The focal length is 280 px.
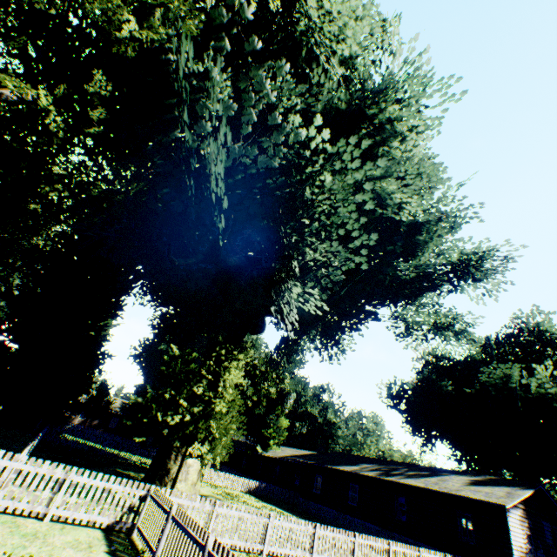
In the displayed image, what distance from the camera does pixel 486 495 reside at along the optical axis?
61.6 feet

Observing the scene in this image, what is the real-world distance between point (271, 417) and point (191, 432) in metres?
40.3

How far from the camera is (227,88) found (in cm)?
1115

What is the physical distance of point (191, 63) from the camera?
24.0 ft

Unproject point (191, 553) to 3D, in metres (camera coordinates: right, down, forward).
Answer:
(-1.88, 5.92, 6.00)

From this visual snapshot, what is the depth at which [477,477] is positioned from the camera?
22.9 m

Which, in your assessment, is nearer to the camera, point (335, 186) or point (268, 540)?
point (268, 540)

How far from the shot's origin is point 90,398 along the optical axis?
148 feet

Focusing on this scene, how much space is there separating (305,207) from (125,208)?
8615mm

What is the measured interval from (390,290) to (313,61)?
60.7 ft

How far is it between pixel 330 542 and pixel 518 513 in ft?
51.7

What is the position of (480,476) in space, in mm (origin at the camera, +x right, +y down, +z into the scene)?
(16813, 16452, 23141)

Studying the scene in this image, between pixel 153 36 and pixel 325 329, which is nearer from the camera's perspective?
pixel 153 36

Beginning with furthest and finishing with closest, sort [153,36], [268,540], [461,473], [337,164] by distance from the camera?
[461,473], [337,164], [268,540], [153,36]

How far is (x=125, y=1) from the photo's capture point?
290 inches

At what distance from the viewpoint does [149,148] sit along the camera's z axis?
1026cm

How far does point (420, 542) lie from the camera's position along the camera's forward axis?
20.6m

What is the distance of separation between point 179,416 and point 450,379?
36.6 meters

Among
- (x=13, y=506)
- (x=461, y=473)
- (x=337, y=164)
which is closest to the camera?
(x=13, y=506)

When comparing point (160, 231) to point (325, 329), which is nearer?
point (160, 231)

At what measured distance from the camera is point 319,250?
15.2 m

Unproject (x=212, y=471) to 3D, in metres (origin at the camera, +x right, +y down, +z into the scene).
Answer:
(-7.13, 20.92, 30.22)

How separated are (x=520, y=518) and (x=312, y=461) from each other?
18010 mm
